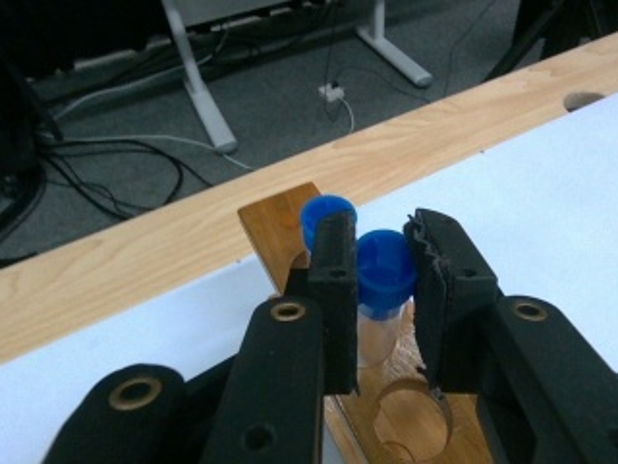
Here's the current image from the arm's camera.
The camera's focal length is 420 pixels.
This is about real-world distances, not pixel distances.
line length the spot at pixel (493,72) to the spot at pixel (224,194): 1.322 m
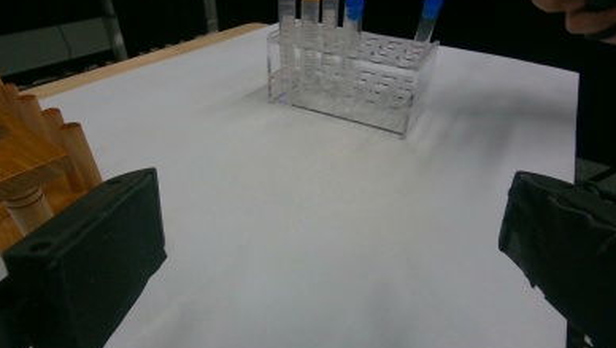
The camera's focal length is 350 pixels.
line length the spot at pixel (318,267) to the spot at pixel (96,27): 1.846 m
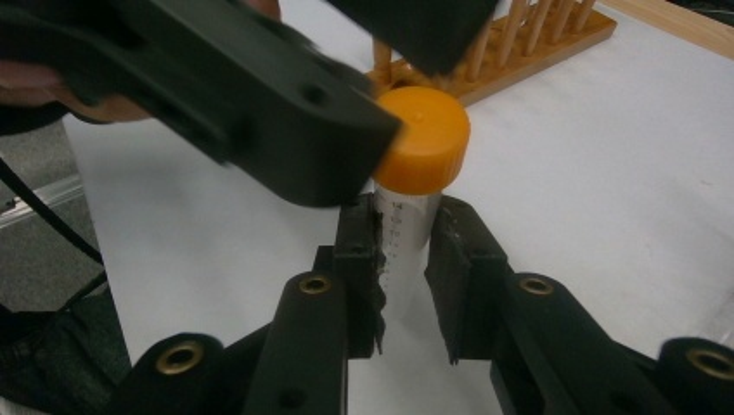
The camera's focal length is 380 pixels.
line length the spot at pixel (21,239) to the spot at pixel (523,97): 1.296 m
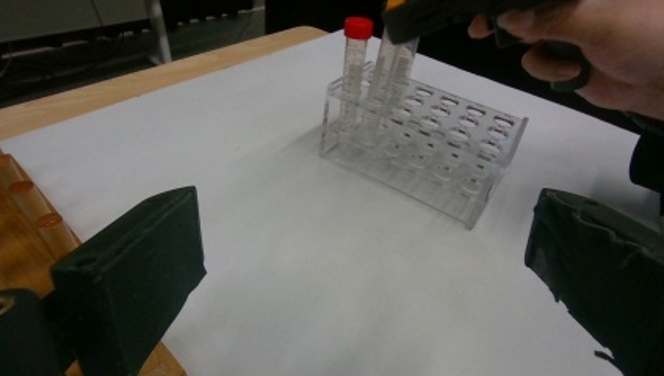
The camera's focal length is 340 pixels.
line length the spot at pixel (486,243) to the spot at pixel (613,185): 0.191 m
